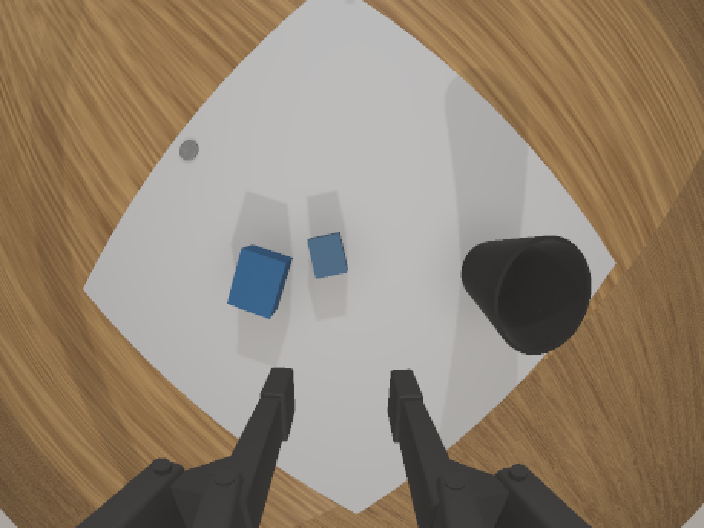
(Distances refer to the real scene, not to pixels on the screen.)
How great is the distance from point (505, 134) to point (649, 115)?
9.06 inches

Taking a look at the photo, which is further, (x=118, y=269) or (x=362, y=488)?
(x=362, y=488)

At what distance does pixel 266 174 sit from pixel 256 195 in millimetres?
20

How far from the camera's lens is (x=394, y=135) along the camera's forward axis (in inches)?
10.69

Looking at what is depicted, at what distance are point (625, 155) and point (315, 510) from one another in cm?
54.8

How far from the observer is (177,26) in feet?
0.823

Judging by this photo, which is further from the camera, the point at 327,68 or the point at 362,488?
the point at 362,488

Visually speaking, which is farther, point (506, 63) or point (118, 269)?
point (118, 269)

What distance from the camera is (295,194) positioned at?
278 millimetres

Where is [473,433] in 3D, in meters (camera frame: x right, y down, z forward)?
(0.464, 0.642, 1.108)

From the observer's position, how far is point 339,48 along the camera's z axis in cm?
25.9

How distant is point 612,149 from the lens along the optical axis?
274mm

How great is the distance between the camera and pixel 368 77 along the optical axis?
0.263m

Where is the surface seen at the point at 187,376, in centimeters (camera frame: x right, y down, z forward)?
(-16.7, 11.7, 30.3)

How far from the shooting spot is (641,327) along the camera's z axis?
1063mm

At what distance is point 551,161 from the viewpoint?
0.276m

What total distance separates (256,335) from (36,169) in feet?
1.144
